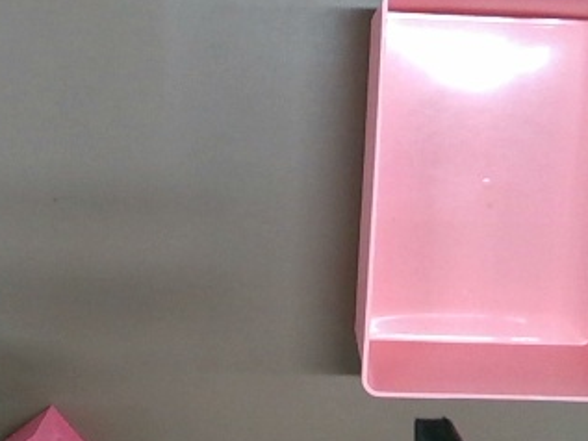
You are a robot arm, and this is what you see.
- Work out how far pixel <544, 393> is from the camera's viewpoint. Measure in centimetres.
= 60.1
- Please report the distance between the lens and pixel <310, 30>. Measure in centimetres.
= 62.3
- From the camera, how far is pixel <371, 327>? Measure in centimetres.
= 68.0
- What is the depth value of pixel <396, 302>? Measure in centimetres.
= 67.6
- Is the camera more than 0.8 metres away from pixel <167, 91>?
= no
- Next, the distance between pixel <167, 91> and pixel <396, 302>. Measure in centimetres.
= 28.4
